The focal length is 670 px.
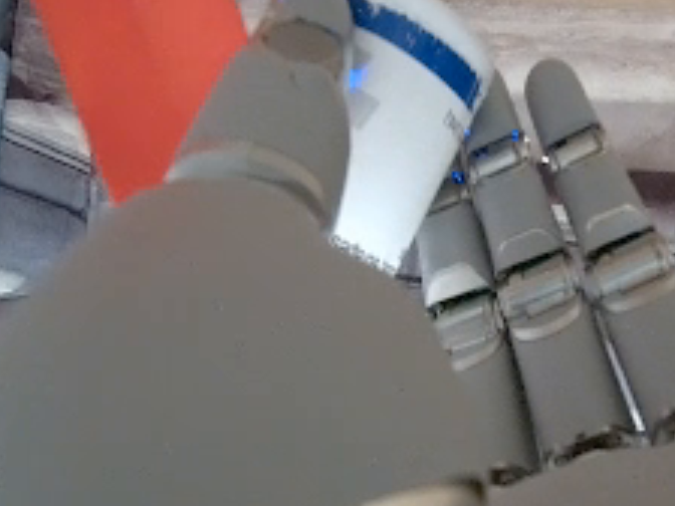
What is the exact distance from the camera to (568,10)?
0.598 metres

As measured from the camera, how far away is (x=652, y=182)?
53.9 centimetres

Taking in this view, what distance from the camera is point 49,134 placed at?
959mm

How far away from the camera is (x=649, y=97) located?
21.71 inches

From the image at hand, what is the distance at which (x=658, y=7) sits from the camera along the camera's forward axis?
546 millimetres
